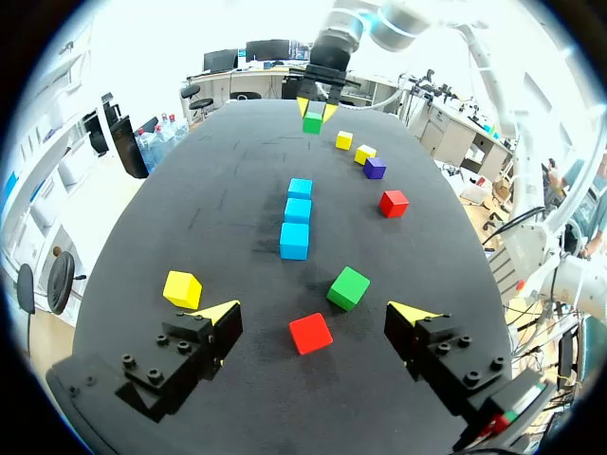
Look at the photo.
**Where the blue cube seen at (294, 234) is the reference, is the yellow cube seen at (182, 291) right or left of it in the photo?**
Left.

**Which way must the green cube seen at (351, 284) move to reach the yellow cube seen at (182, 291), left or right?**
Left.

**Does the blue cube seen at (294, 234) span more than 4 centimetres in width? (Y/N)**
N.

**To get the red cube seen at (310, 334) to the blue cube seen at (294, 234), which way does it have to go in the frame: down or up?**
Up.

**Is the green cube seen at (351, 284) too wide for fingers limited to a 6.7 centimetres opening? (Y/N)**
N.

